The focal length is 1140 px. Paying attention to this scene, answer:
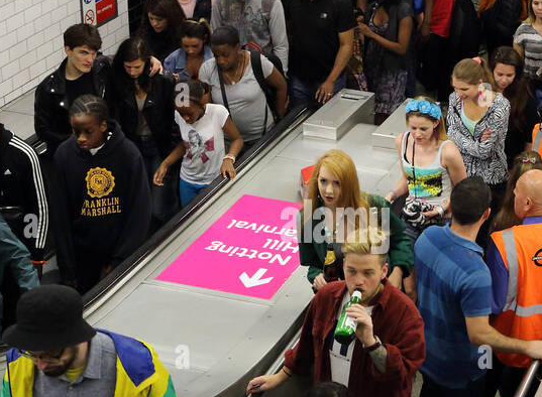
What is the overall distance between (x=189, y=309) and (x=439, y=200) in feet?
5.06

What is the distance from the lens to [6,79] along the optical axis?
384 inches

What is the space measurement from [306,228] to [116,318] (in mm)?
1162

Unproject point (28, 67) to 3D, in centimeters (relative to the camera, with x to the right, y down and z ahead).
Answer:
(-208, -113, 1008)

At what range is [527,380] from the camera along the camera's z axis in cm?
517

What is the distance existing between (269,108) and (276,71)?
1.61 ft

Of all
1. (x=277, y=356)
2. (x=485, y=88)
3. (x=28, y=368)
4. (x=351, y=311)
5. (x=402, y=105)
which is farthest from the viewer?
(x=402, y=105)

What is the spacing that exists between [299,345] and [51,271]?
3508mm

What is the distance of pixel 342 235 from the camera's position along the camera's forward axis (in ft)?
18.0

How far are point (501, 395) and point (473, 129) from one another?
5.95 ft

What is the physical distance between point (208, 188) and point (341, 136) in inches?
52.7

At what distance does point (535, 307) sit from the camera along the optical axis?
5.33m

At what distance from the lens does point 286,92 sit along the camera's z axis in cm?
838

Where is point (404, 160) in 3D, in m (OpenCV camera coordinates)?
(0.75, -0.21, 6.44)

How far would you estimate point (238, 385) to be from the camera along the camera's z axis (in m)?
5.25

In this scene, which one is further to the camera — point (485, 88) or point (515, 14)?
point (515, 14)

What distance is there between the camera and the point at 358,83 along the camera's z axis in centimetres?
995

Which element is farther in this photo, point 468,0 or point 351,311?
point 468,0

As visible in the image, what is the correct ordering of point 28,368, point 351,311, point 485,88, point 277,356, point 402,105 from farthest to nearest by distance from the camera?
point 402,105 > point 485,88 > point 277,356 > point 351,311 > point 28,368

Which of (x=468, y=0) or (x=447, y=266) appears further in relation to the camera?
(x=468, y=0)

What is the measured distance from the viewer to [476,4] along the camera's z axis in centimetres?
1125

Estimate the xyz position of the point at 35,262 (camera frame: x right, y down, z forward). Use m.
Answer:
(-1.37, 0.38, 6.75)

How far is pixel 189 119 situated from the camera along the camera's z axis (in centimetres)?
725
